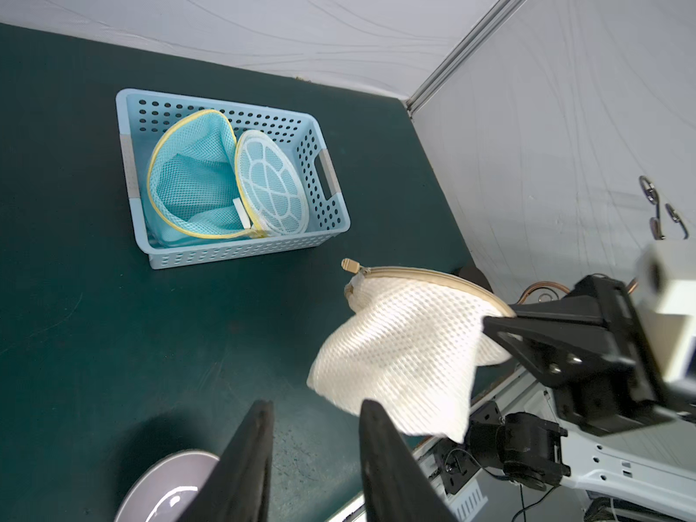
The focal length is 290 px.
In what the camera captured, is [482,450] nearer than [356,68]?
Yes

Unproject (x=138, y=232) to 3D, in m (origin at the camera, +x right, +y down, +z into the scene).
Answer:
(-0.223, -0.029, 0.289)

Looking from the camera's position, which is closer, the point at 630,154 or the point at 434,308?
the point at 434,308

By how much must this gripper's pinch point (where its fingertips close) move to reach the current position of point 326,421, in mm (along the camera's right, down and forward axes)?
(-23, 170, 335)

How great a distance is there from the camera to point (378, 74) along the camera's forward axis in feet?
2.458

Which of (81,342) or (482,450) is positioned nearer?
(81,342)

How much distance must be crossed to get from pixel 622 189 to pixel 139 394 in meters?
0.849

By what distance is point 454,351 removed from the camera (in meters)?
0.236

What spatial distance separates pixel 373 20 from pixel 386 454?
2.414 feet

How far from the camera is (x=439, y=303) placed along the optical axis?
235mm

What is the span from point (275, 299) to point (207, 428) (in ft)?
0.581

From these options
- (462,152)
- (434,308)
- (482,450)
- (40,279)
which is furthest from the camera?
(462,152)

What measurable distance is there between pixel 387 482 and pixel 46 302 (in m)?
0.407

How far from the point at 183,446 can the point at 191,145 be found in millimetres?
352

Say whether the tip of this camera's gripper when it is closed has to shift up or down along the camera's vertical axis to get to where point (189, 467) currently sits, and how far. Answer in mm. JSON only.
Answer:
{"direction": "down", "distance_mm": 149}

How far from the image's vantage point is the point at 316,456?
40.7cm

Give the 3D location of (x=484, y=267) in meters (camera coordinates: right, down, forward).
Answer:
(0.357, 0.015, 0.822)

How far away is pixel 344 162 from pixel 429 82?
413 mm

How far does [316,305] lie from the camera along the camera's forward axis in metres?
0.482

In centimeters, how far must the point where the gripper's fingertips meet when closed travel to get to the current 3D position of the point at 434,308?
15.9

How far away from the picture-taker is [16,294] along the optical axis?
277mm

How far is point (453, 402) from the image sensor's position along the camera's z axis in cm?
24.3

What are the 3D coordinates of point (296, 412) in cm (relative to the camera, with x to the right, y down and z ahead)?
(-7.4, 19.7, 41.0)

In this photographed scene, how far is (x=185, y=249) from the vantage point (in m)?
0.316

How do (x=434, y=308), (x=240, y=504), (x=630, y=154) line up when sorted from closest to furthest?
1. (x=240, y=504)
2. (x=434, y=308)
3. (x=630, y=154)

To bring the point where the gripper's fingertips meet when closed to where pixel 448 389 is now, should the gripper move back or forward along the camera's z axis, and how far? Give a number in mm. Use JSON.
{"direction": "forward", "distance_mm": 143}

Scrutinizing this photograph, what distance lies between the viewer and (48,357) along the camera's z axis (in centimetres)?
27.9
